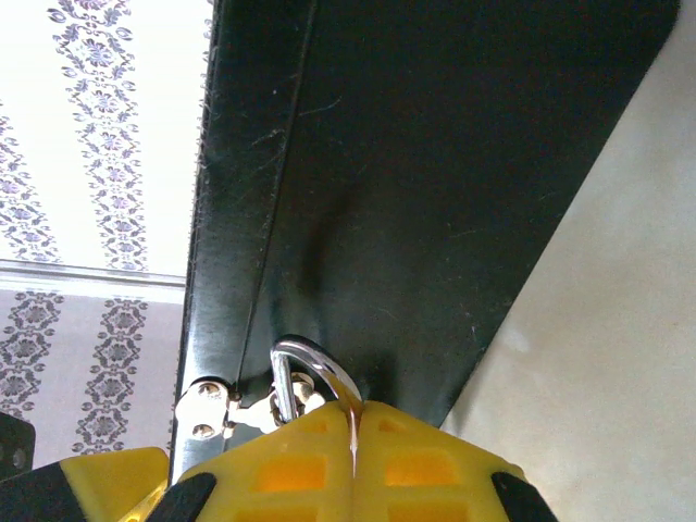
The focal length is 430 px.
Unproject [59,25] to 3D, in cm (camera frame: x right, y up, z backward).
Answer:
(-26.7, 22.2, -39.1)

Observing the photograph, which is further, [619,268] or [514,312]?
[514,312]

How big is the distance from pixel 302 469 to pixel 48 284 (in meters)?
0.833

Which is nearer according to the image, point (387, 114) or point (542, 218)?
point (387, 114)

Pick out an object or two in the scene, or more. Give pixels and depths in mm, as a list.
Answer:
- padlock [311,363]: 92 mm

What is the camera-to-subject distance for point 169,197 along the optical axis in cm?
60.7

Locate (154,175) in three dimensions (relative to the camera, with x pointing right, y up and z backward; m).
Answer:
(-0.257, 0.120, -0.567)

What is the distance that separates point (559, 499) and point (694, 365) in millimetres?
45

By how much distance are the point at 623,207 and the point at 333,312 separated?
0.068 meters

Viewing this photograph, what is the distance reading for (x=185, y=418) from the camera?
0.107m

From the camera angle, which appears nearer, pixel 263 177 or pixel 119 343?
pixel 263 177

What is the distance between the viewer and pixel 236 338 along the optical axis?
0.099 meters

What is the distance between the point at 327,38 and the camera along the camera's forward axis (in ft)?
0.229

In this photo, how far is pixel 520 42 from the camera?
79mm

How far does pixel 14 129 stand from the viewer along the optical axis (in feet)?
1.605

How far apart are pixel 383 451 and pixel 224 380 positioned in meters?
0.051

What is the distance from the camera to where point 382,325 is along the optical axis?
0.110 metres

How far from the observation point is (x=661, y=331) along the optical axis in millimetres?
81
